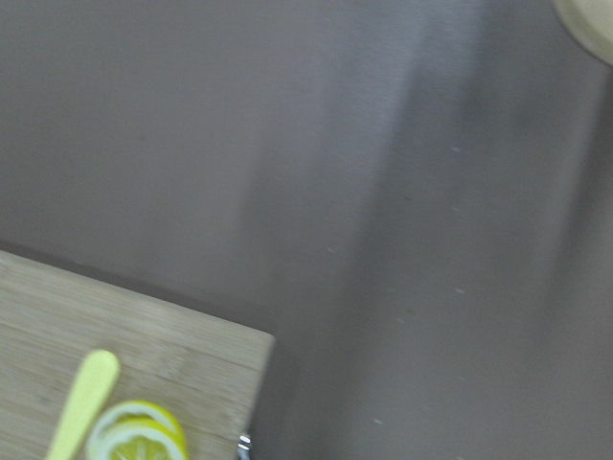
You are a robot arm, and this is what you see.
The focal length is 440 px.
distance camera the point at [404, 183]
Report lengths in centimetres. 28.3
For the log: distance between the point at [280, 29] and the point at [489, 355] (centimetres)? 25.1
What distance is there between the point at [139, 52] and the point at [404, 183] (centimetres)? 20.3
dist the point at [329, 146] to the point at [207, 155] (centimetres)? 8.2
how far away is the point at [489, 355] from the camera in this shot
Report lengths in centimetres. 27.2
